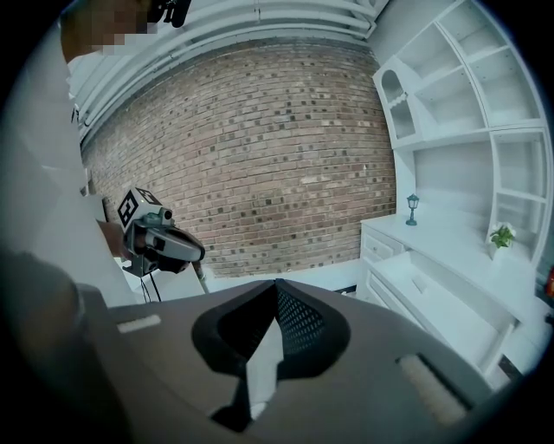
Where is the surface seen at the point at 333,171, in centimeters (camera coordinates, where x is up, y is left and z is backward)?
(34.2, -41.6, -90.0)

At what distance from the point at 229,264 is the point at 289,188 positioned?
0.80 meters

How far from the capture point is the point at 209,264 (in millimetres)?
1065

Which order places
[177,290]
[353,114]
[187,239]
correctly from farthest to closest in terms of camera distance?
[353,114]
[177,290]
[187,239]

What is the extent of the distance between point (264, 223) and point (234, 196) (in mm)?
303

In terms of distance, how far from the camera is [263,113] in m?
0.80

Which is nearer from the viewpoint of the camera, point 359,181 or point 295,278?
point 359,181

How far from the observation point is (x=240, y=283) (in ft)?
3.57

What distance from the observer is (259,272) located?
108.2 cm

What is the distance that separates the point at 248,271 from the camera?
42.53 inches

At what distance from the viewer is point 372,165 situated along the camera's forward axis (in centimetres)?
88.6

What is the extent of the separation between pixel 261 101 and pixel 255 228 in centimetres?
96.1

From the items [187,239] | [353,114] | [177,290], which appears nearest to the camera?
[187,239]

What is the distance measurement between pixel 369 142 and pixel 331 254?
0.98m

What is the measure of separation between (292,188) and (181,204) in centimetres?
90.8

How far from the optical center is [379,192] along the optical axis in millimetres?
937

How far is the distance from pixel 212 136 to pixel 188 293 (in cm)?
120.3

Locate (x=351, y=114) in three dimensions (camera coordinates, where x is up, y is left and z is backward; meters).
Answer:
(0.807, -0.585, -0.793)

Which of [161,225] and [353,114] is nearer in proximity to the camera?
[161,225]

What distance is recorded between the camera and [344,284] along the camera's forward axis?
1.06 m

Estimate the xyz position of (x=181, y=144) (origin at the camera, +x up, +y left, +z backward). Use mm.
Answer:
(583, 773, -828)

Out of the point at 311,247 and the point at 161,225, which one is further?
the point at 311,247

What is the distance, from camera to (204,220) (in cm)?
97.2
